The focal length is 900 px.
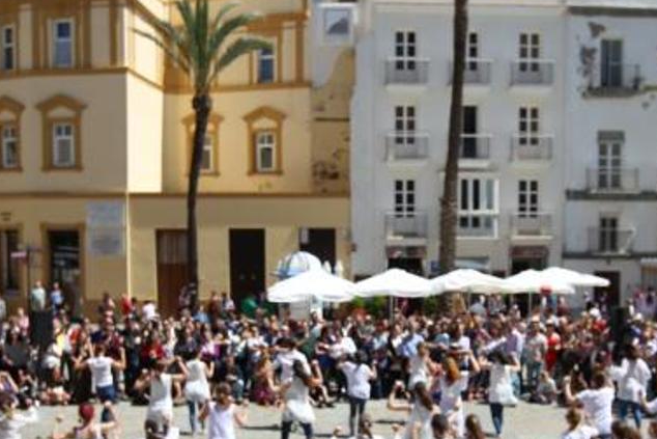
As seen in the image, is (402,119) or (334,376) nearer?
(334,376)

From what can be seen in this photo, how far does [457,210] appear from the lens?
99.0 ft

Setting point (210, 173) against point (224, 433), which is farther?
point (210, 173)

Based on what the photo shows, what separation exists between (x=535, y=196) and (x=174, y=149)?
15.1m

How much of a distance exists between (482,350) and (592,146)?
18397mm

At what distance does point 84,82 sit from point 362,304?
14488mm

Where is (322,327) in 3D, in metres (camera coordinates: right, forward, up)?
(-0.12, 19.56, -2.35)

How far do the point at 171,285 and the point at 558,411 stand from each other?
66.4 ft

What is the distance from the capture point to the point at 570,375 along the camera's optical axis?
688 inches

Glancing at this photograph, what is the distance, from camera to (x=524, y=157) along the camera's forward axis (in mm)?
35086

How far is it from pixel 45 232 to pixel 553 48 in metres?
20.9

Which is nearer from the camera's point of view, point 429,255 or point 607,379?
point 607,379

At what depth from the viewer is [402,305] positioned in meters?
26.8

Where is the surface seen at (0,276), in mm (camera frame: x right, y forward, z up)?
(-12929, 36090, -2288)

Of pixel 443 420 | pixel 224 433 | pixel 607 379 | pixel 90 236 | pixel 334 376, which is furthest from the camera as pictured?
pixel 90 236

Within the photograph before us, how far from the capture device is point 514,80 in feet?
116

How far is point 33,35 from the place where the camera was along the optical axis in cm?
3564

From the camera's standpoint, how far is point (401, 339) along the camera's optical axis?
735 inches

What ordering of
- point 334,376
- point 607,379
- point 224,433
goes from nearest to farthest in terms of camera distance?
point 224,433 < point 607,379 < point 334,376

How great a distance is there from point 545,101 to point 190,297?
16.0 meters

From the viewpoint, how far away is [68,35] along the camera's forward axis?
116ft

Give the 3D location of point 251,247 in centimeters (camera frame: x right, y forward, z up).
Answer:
(-294, 3476, -110)

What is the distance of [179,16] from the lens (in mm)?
40459
